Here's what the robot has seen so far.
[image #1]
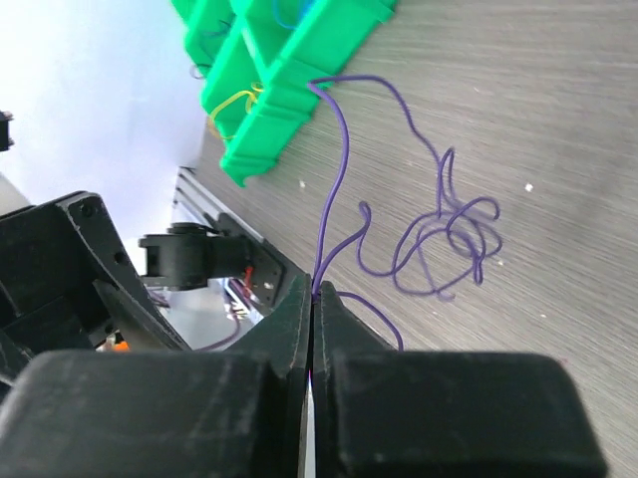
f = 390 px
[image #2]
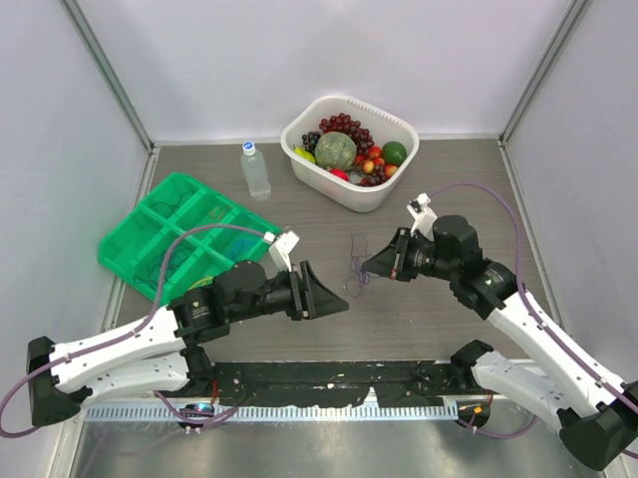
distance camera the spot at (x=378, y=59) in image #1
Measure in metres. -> 0.40 m.
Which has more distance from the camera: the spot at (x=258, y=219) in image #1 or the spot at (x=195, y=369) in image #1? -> The spot at (x=258, y=219) in image #1.
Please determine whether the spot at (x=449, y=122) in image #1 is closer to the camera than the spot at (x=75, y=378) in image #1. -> No.
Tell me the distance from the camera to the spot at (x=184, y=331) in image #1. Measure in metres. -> 0.79 m.
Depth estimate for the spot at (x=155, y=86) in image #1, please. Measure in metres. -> 0.70 m.
